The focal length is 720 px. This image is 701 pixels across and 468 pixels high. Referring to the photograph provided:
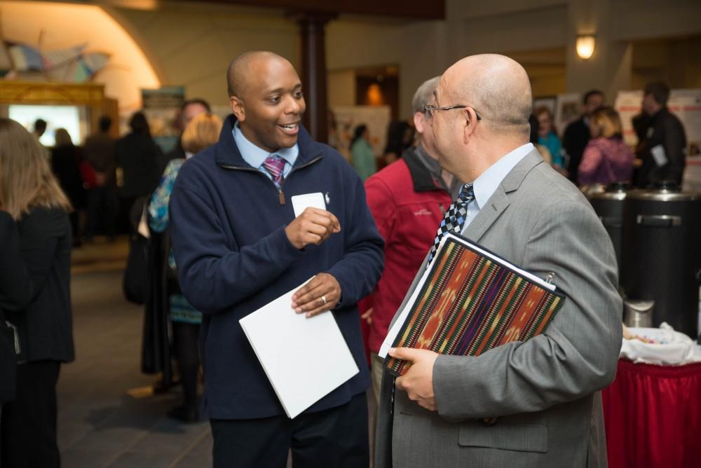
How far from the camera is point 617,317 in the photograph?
4.36 ft

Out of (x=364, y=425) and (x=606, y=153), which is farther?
(x=606, y=153)

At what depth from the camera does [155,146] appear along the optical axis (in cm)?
897

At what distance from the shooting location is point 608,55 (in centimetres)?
1007

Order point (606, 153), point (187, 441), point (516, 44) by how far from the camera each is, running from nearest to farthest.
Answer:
point (187, 441) → point (606, 153) → point (516, 44)

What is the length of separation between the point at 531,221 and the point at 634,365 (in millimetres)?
1293

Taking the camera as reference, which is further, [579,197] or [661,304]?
[661,304]

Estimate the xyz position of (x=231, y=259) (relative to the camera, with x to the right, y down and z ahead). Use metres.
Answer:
(-0.30, 0.07, 1.83)

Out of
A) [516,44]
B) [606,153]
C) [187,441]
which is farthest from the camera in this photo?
[516,44]

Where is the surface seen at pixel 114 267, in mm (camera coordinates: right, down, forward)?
(-2909, 411, 8852)

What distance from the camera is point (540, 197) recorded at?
1341mm

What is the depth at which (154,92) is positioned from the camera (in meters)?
11.5

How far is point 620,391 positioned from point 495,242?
1.33 m

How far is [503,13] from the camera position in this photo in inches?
450

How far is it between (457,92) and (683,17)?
365 inches

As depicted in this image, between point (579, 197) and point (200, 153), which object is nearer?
point (579, 197)

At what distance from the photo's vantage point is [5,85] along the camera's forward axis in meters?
12.0

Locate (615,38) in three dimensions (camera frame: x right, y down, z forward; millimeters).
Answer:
(3704, -2733, 10047)

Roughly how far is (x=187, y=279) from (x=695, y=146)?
8.38m

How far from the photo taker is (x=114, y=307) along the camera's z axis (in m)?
6.73

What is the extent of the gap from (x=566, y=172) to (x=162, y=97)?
669 centimetres

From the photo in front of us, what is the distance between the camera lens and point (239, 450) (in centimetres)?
192

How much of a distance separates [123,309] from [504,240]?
5842 mm
